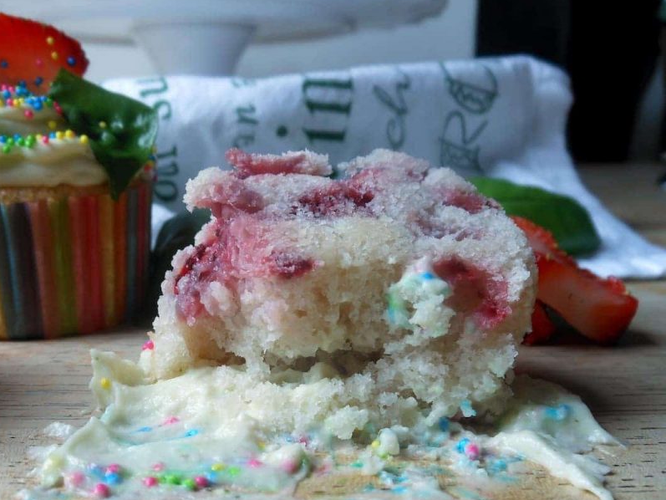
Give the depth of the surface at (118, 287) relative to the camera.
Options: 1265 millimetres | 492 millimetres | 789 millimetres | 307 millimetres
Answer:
307 millimetres
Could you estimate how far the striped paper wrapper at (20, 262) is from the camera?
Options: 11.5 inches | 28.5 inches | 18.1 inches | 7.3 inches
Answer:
11.5 inches
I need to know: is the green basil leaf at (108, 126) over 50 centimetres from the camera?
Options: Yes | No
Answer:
No
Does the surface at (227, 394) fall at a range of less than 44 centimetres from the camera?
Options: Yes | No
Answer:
Yes
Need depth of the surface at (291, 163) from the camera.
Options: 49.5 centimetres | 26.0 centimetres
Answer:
26.0 centimetres
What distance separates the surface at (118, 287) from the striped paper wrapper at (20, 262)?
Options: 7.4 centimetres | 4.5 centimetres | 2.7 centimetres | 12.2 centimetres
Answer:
2.7 centimetres
